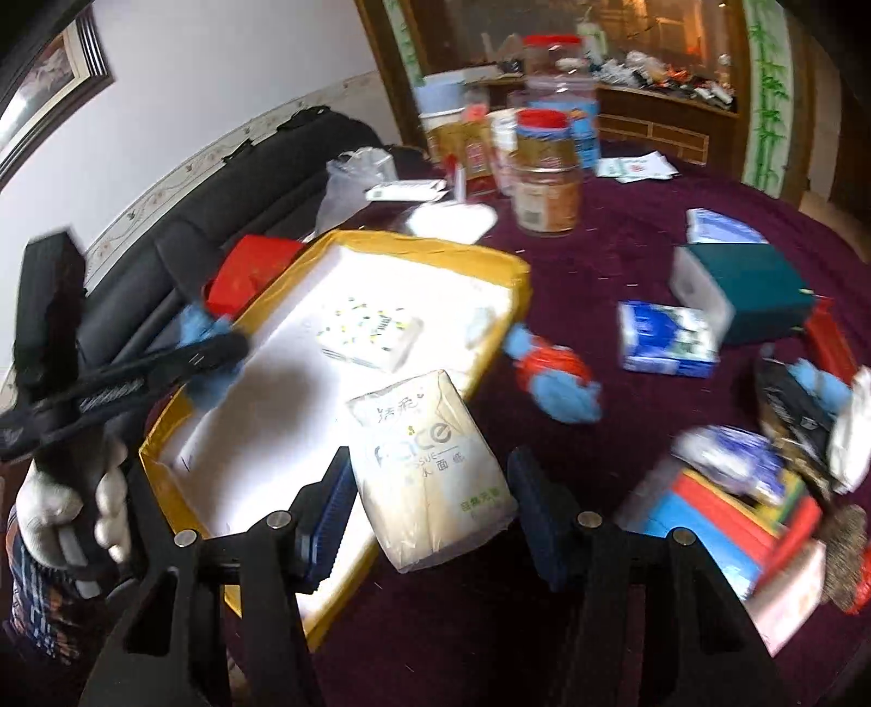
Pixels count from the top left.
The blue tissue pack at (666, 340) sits 0.197 m from the camera.
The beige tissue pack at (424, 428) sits 0.117 m from the camera.
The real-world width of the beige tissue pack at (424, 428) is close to 0.047 m.
